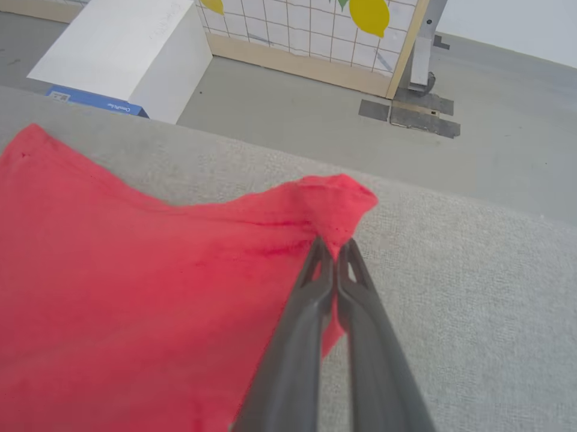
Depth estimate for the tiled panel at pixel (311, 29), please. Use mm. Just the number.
622
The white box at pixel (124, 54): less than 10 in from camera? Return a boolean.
False
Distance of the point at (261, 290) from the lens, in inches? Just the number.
7.8
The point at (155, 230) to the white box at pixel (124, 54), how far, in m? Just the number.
0.551
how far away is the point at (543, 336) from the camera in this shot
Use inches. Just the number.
7.5
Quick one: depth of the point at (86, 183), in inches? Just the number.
9.8
